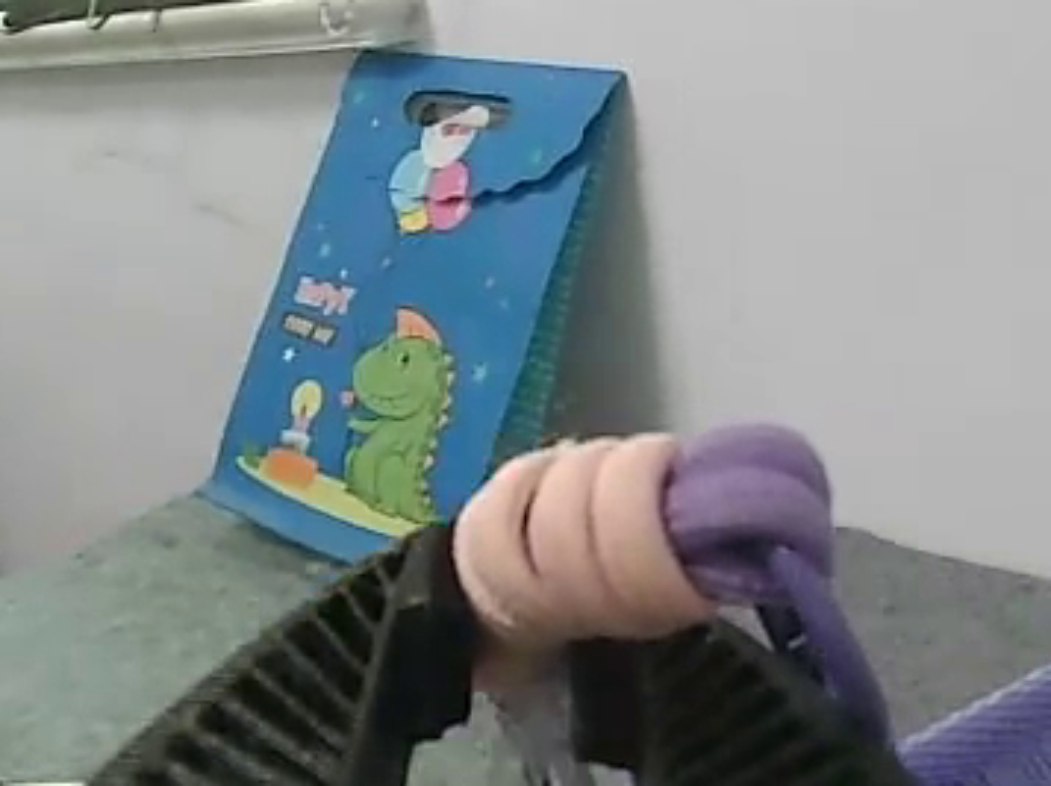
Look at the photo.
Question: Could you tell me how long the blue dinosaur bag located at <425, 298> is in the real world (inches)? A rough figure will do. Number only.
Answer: 10

